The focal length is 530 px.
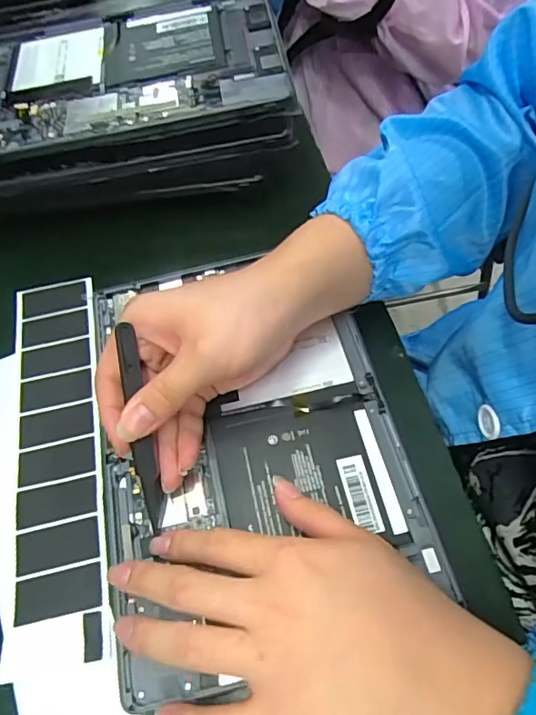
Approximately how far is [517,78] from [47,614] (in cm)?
41.8

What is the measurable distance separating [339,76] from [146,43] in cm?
34.1

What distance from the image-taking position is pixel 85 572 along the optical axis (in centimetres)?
29.9

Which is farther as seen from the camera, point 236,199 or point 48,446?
point 236,199

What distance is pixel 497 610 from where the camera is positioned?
27.4 centimetres

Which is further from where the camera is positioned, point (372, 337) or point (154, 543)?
point (372, 337)

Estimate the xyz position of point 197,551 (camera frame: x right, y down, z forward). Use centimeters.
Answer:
(-3.4, 9.5, 25.4)

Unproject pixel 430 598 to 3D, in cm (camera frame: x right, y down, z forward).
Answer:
(6.7, 10.0, 21.6)

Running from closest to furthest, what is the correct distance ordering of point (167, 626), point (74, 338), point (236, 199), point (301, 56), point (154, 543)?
point (167, 626) < point (154, 543) < point (74, 338) < point (236, 199) < point (301, 56)

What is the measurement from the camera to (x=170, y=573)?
239mm

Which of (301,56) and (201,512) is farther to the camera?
(301,56)

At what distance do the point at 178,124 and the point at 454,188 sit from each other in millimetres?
194

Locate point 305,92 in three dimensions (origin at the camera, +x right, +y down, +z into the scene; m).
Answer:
(0.052, -0.372, 0.751)

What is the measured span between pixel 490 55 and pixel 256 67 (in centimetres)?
16.7

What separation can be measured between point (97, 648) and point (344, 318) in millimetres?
235

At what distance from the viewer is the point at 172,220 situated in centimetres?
44.6

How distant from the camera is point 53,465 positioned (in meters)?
0.34

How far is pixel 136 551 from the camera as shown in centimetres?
28.0

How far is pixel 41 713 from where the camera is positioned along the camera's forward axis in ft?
0.86

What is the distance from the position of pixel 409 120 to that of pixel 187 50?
201 millimetres

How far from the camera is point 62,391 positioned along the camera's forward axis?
1.199ft

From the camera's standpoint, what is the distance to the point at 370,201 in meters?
0.30

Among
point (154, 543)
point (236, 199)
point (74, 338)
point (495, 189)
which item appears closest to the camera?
point (154, 543)
